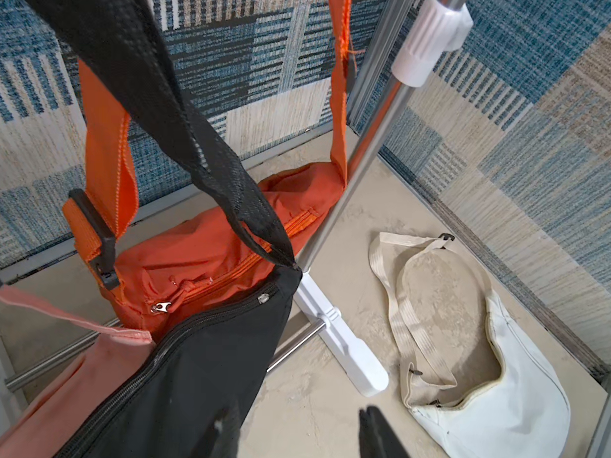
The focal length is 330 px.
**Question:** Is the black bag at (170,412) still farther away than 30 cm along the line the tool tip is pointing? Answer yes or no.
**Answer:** No.

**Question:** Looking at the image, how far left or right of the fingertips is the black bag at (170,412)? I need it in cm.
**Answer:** left 10.5

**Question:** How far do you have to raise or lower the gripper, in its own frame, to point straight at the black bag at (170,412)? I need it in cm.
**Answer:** down 15.0

